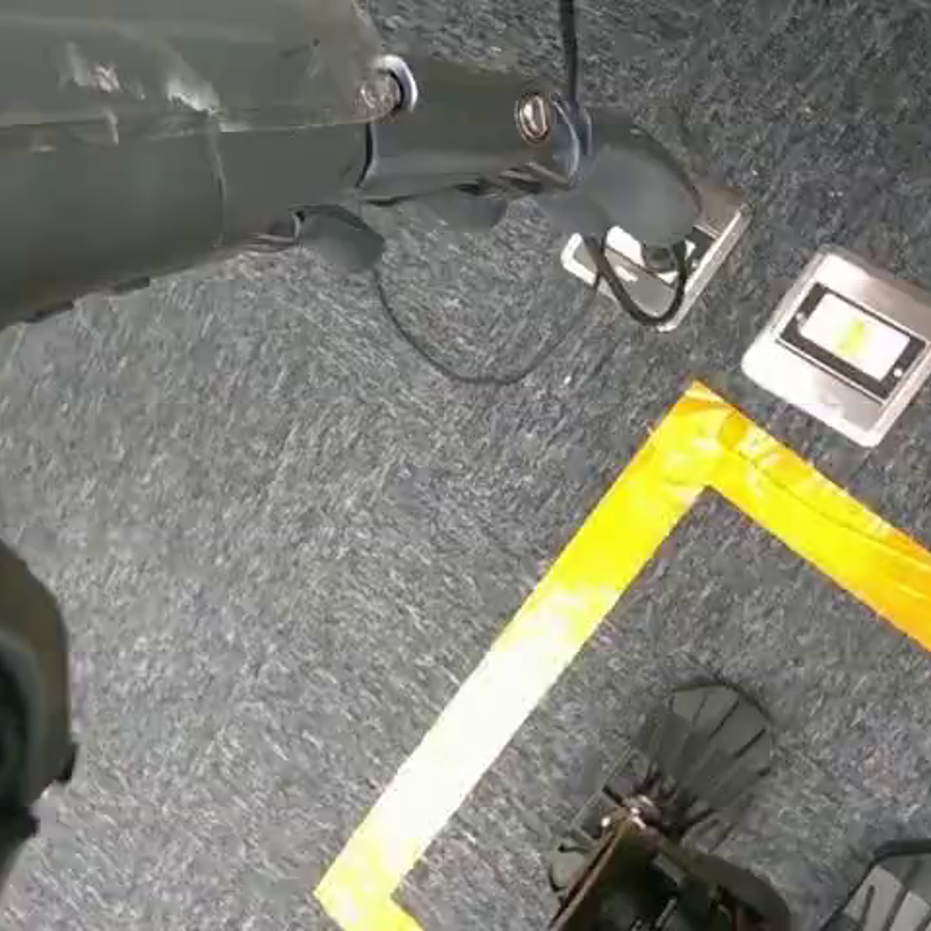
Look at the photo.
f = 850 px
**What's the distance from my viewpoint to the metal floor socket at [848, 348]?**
626 mm

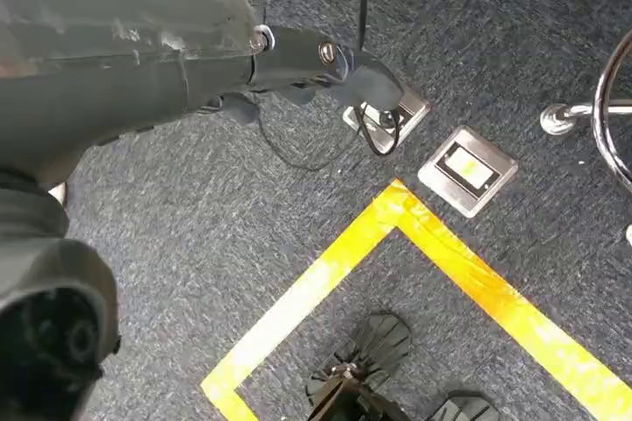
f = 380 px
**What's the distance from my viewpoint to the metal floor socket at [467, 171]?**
632 mm

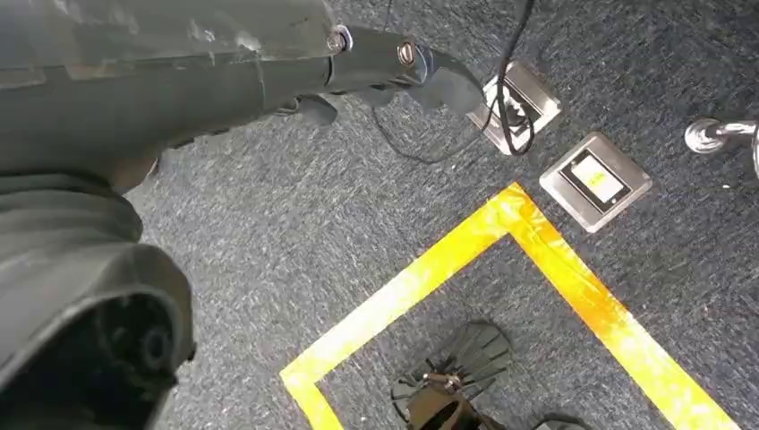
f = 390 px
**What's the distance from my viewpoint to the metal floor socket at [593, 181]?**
583 mm

